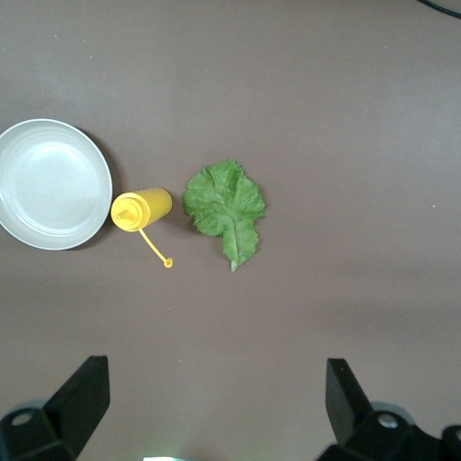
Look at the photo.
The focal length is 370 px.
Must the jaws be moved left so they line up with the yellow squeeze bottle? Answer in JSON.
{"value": true}

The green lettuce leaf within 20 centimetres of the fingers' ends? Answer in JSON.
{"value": false}

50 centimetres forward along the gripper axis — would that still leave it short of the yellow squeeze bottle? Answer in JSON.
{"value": false}

